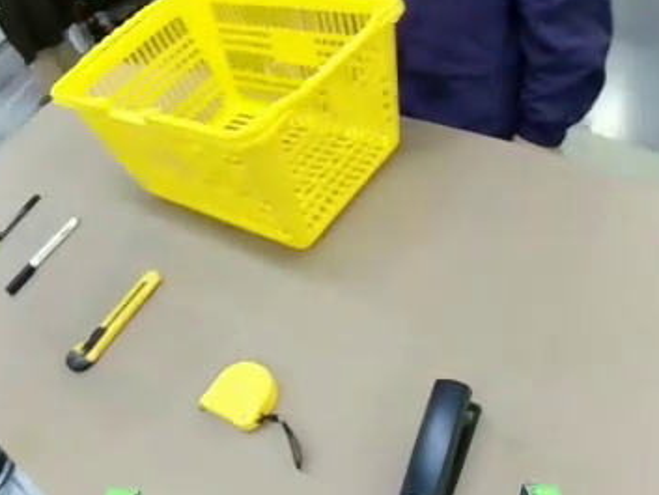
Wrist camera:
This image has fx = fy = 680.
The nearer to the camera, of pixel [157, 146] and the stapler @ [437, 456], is the stapler @ [437, 456].
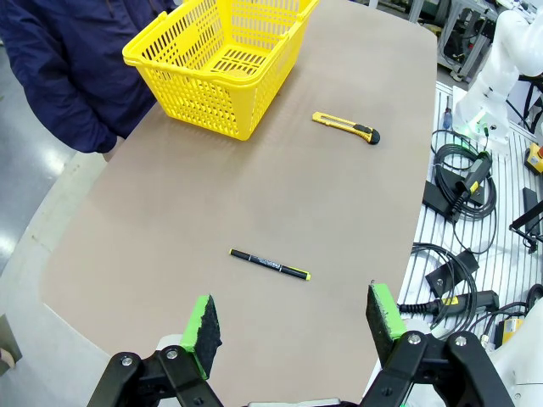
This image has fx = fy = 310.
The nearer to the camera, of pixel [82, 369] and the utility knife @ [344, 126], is the utility knife @ [344, 126].
